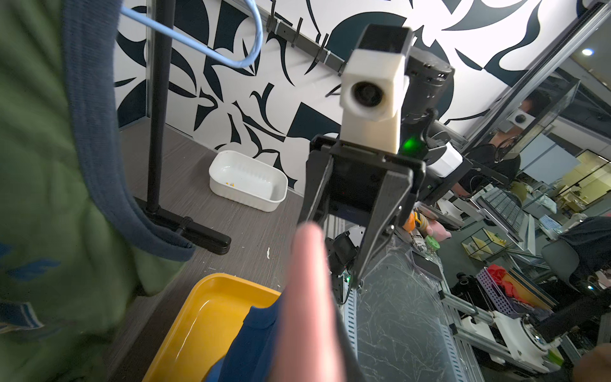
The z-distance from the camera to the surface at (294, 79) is 673 millimeters.
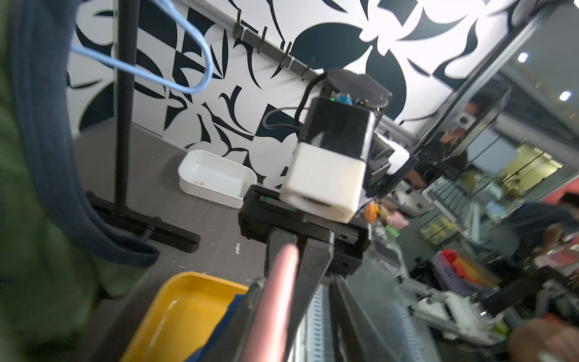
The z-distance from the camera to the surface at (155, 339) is 389 millimeters.
